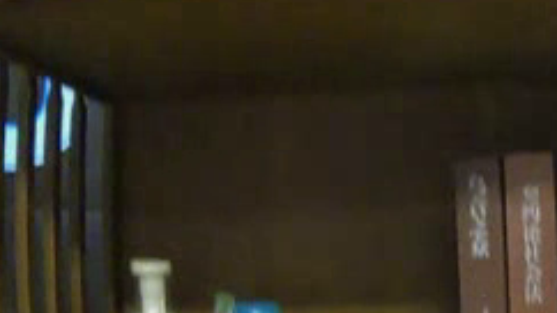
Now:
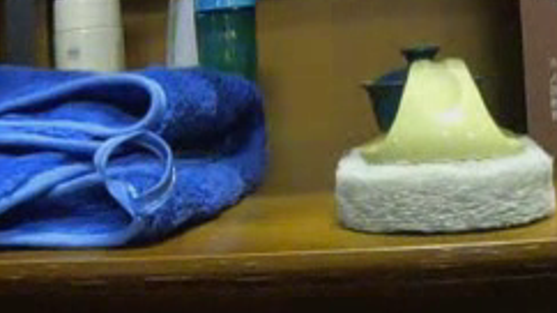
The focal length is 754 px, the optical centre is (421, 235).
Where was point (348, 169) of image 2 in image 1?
out of view
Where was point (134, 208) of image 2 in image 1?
out of view
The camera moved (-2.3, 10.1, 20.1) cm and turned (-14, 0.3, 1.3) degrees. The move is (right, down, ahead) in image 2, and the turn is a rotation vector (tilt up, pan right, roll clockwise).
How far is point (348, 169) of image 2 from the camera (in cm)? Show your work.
Match in image 1: out of view, so can't triangulate
Estimated depth ≈ 24.7 cm
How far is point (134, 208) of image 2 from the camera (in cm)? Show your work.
Match in image 1: out of view, so can't triangulate
Estimated depth ≈ 21.8 cm
